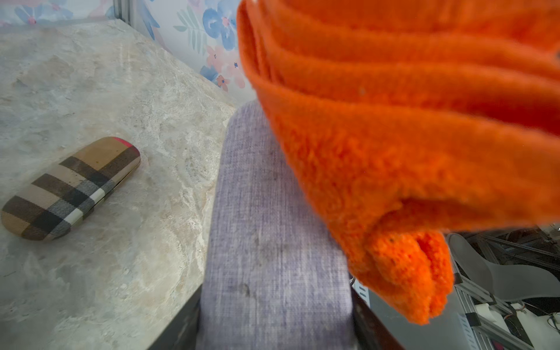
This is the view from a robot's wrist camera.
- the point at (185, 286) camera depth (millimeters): 274
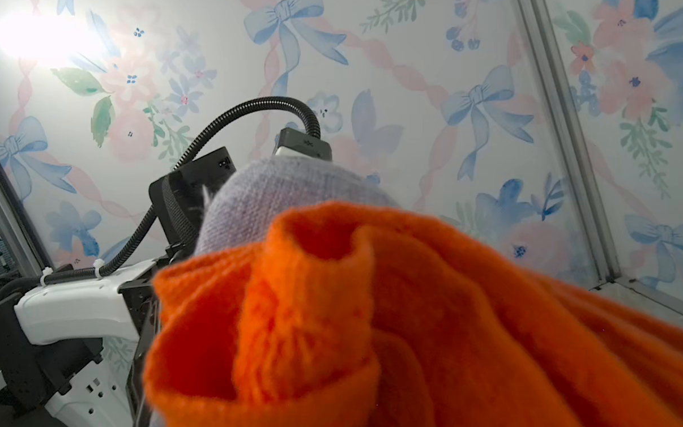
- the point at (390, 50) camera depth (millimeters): 681
